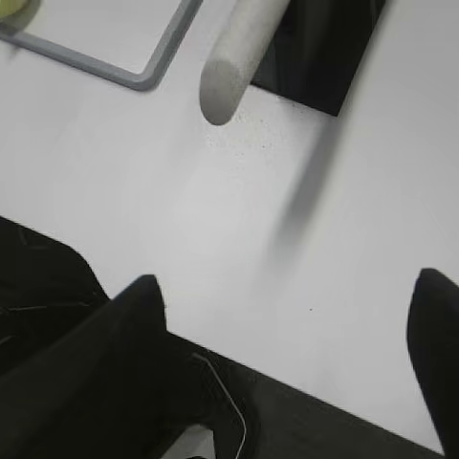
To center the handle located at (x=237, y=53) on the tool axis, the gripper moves 2 centimeters left and 6 centimeters up.
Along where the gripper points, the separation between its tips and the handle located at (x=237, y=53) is 8 centimeters.
